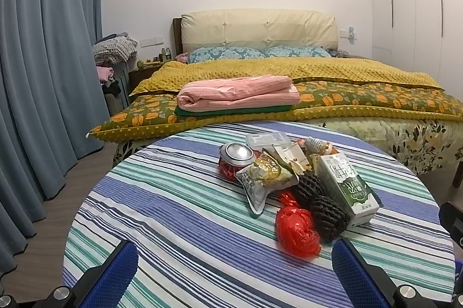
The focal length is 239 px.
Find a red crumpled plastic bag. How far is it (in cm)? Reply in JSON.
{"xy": [296, 228], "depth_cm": 27.9}
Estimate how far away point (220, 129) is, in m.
0.628
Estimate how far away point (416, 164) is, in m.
0.788
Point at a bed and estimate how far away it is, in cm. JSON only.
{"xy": [313, 100], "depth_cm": 69.2}
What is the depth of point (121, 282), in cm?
9.2
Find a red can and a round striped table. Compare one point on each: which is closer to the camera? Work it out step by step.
Red can: at (235, 159), depth ≈ 40.2 cm
Round striped table: at (197, 287), depth ≈ 25.3 cm
Comparison: 25.3 < 40.2
Answer: round striped table
